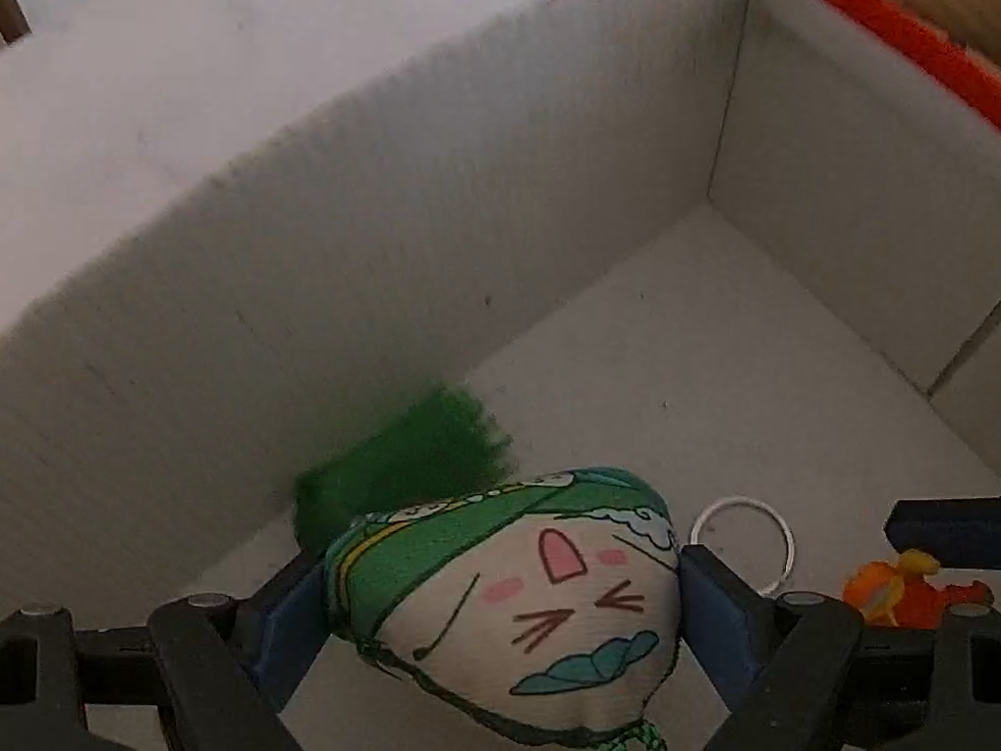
Query: Measured horizontally, which side edge of the photo is a shorter distance from the toy: right or left?
Result: right
Query: Which way would a fan aimed from the toy at the heart-shaped plush charm push the air, left or right as seen by the camera?
Result: left
Query: With only the camera's flash lighting them and equally reflective surfaces, which should I tell someone will look brighter, the heart-shaped plush charm or the green tassel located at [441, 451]?
Result: the heart-shaped plush charm
Query: Suppose you skip the green tassel except when it is farther from the camera than the toy. Do you skip the green tassel?
Result: no
